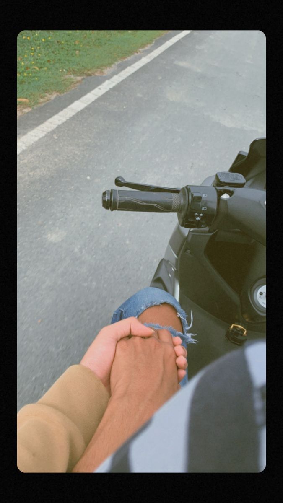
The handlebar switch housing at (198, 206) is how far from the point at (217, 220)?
4.8cm
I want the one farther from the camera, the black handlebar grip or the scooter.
the scooter
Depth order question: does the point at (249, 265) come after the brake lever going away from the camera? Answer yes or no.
yes
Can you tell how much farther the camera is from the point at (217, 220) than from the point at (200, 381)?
13.0cm
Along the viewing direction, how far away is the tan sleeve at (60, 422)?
78.3cm
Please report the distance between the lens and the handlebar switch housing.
84.5cm
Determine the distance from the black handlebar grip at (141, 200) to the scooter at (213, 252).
30.1cm
